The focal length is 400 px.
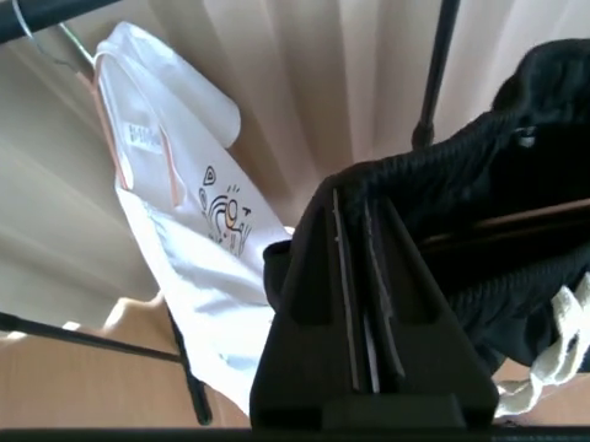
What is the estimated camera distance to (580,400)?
116.0 centimetres

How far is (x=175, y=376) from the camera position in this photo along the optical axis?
1339 mm

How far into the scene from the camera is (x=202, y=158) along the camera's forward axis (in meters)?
0.619

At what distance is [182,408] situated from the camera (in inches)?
50.94
